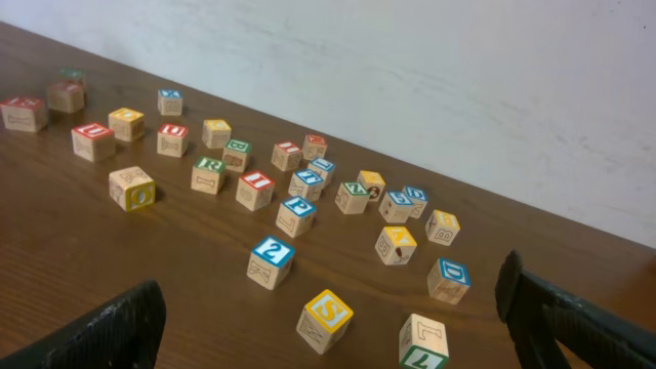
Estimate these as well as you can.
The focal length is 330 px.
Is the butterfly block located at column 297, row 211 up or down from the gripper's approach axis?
down
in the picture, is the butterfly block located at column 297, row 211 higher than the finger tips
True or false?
true
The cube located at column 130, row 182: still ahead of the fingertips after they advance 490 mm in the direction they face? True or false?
false
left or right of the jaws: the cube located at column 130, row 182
left
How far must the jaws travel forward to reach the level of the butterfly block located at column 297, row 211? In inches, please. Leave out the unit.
9.2
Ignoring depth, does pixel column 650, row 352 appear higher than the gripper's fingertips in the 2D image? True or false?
false
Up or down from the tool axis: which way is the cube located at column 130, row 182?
down
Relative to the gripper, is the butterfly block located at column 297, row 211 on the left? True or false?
true
